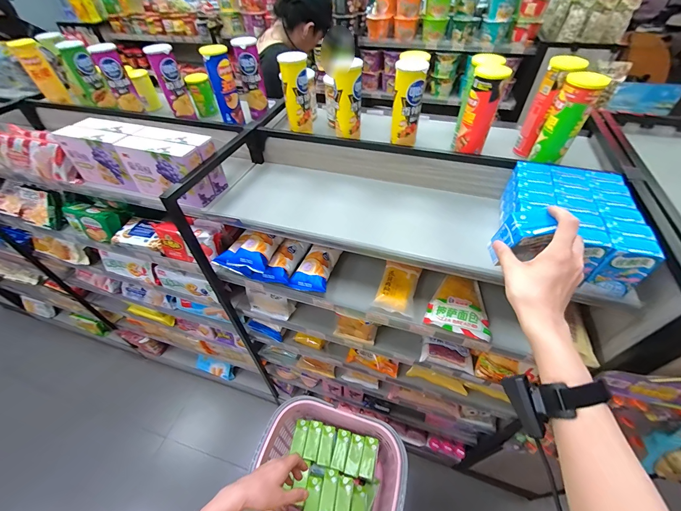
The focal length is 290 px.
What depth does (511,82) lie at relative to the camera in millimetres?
1566

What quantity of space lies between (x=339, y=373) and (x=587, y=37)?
6.171ft

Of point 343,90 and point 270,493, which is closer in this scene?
point 270,493

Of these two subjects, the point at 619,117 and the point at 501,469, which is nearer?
the point at 619,117

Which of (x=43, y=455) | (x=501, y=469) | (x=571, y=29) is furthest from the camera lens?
(x=43, y=455)

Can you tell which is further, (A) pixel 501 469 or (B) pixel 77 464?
(B) pixel 77 464

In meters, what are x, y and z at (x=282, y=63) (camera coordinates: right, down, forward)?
(-0.139, -0.460, 0.705)

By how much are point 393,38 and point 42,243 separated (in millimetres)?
1861

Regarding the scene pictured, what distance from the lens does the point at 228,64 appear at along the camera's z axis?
79.8 cm

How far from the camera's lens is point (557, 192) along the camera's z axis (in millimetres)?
576

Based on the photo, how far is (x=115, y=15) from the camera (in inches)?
74.87

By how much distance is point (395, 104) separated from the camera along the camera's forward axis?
2.278 ft

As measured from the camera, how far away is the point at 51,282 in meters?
1.320

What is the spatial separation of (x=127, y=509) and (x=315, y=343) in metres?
1.301

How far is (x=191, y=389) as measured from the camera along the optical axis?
1662 millimetres

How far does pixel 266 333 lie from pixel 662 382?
95.8 centimetres

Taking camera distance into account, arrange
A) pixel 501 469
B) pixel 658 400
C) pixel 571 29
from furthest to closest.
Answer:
pixel 571 29, pixel 501 469, pixel 658 400

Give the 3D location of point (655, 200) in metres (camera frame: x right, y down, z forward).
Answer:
(0.595, -0.104, 0.554)

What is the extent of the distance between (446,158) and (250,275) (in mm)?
589

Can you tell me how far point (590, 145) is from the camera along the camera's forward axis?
79.0 cm

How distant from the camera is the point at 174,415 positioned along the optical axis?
1580mm

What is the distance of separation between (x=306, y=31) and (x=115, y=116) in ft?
2.669

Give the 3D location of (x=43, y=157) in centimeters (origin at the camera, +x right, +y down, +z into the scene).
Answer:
(-76.9, -25.2, 76.1)
